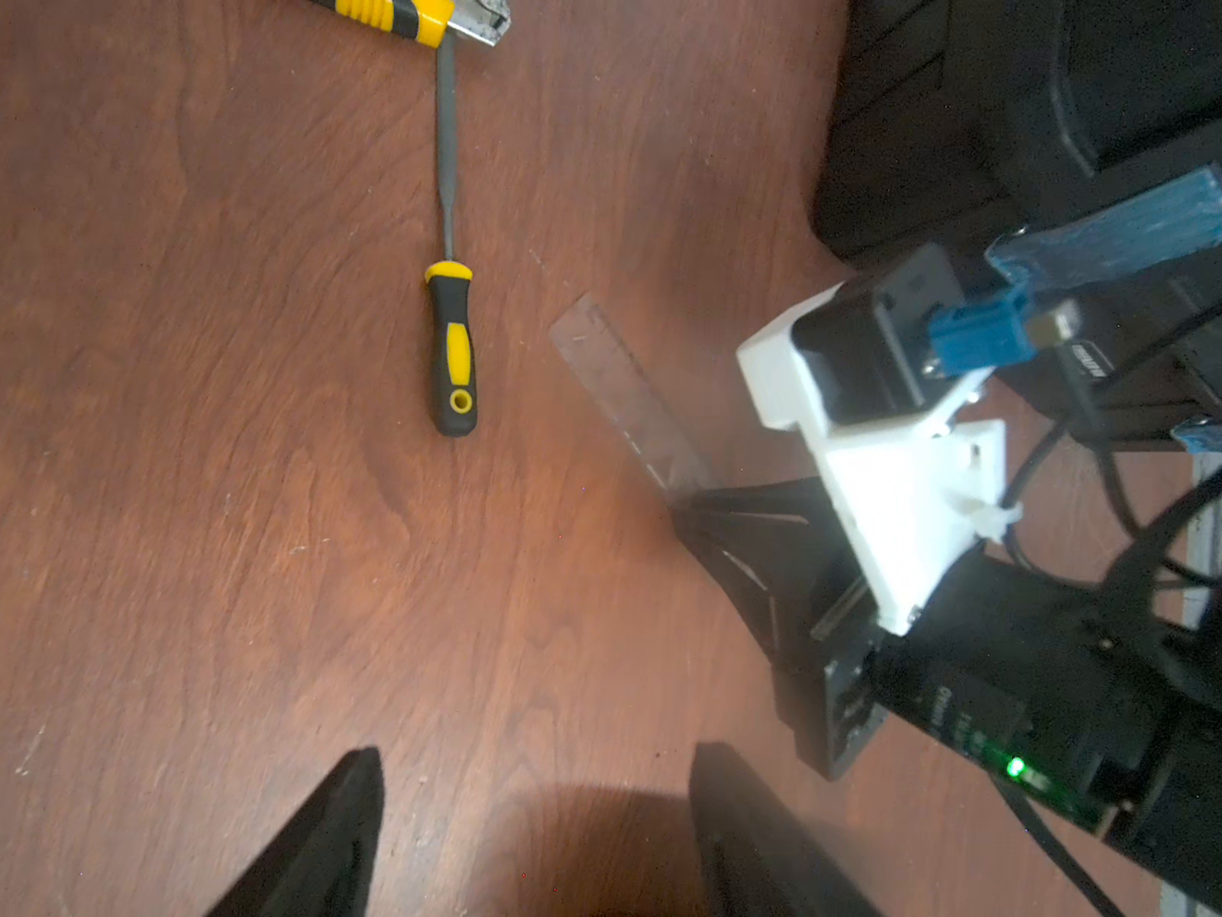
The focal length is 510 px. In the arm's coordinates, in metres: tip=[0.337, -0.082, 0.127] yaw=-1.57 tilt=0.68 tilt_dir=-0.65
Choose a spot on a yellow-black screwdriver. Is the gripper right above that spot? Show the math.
Yellow-black screwdriver: at (451, 357)
Where the gripper would land: (411, 618)
Offset right in the image: about 0.009 m
Offset up in the image: about 0.093 m
Image right, in the arm's axes = (cos(yaw), sin(yaw)) = (cos(-1.57), sin(-1.57)) = (0.001, -1.000)
Image up, in the arm's axes = (-sin(yaw), cos(yaw)) = (1.000, 0.001)
Move = offset right * image right + offset up * image up = 0.009 * (0.001, -1.000) + 0.093 * (1.000, 0.001) = (0.093, -0.009) m
Goal = tip + move = (0.337, -0.082) + (0.093, -0.009) = (0.430, -0.091) m
Distance to move = sqrt(0.093^2 + (-0.009)^2) = 0.093 m
Lined up (within 0.02 m)? 0.093 >= 0.02, so no
